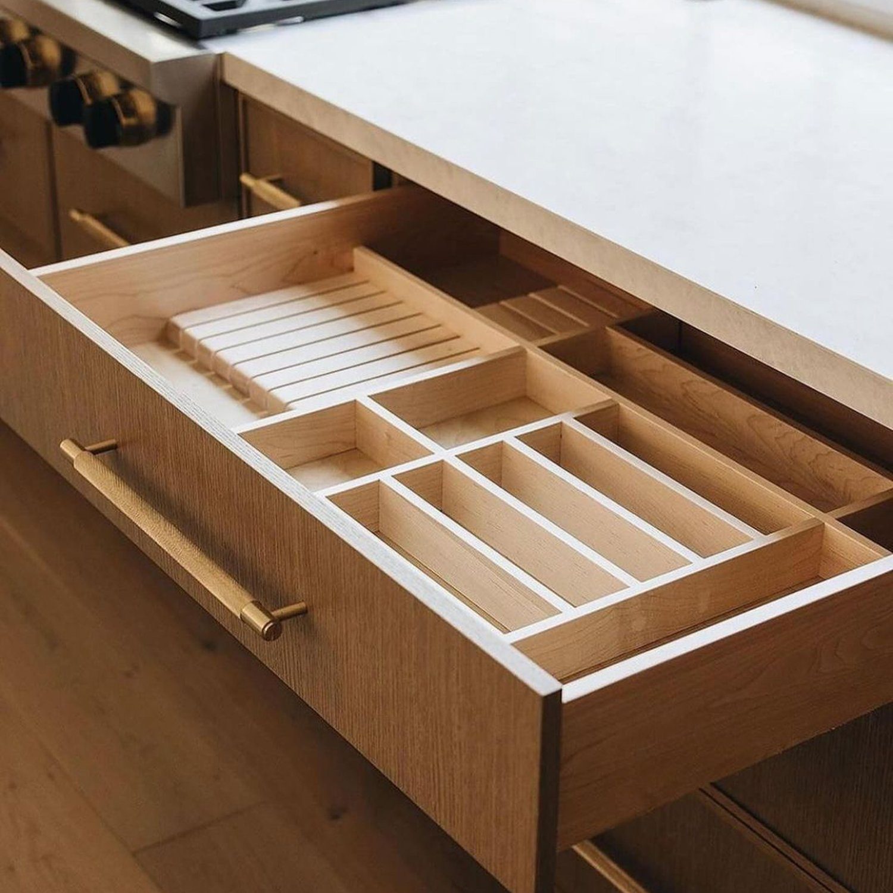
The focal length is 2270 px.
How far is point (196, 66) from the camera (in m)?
2.362
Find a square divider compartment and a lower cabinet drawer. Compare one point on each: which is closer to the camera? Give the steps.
Square divider compartment: pixel (487, 397), depth ~ 206.3 cm
Lower cabinet drawer: pixel (115, 203), depth ~ 266.4 cm
Compare the depths: 206.3 < 266.4
Answer: square divider compartment
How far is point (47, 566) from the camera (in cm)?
298.9
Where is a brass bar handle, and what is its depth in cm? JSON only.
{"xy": [177, 541], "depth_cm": 182.7}
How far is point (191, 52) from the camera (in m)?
2.364
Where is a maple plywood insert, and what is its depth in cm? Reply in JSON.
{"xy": [317, 339], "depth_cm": 214.5}
